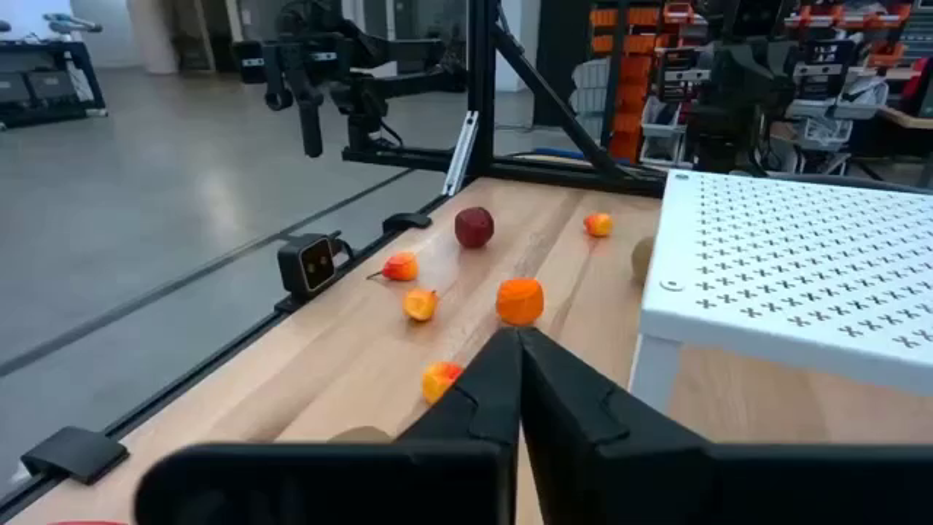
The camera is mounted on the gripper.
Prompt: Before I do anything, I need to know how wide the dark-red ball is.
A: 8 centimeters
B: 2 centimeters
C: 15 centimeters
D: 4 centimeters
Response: D

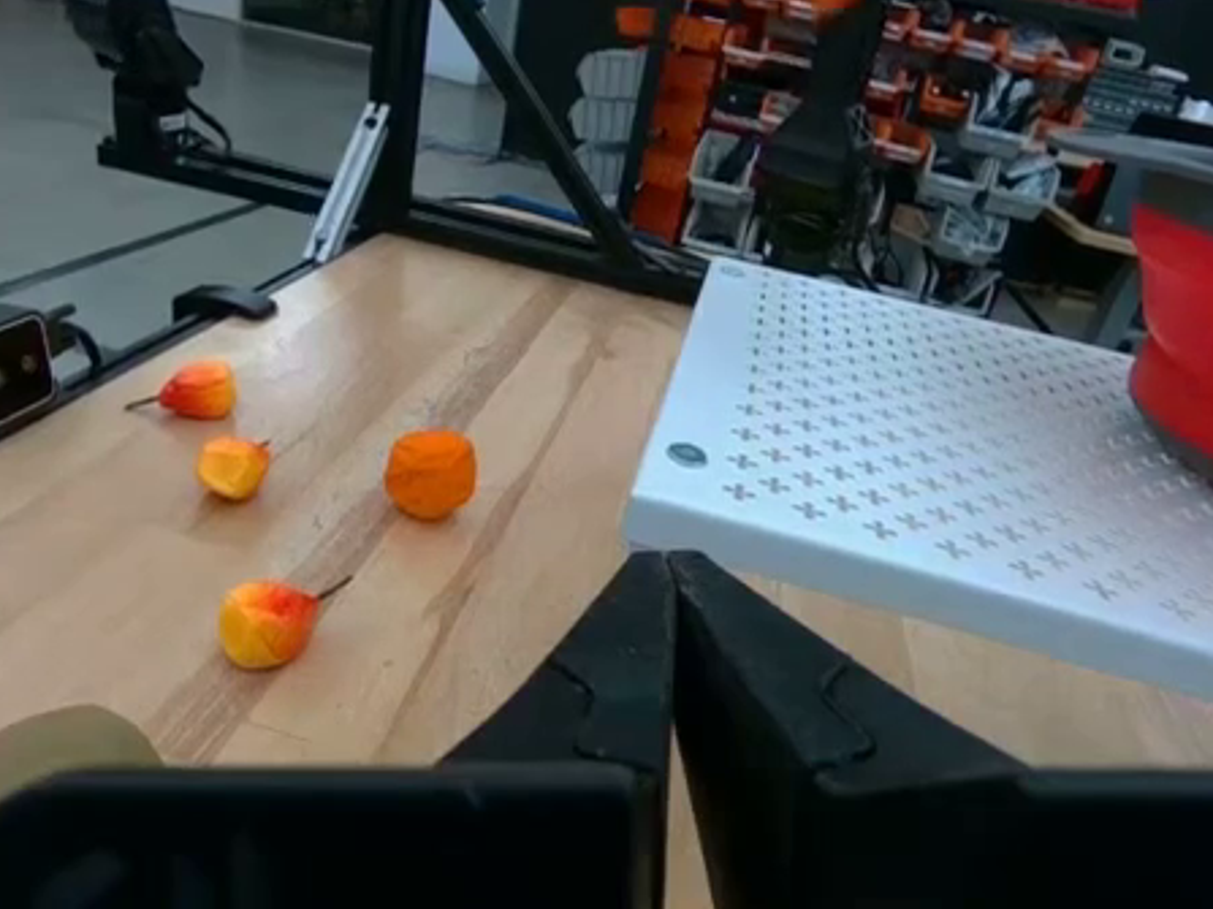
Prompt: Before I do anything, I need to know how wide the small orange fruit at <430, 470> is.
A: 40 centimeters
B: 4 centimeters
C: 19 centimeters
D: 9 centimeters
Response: B

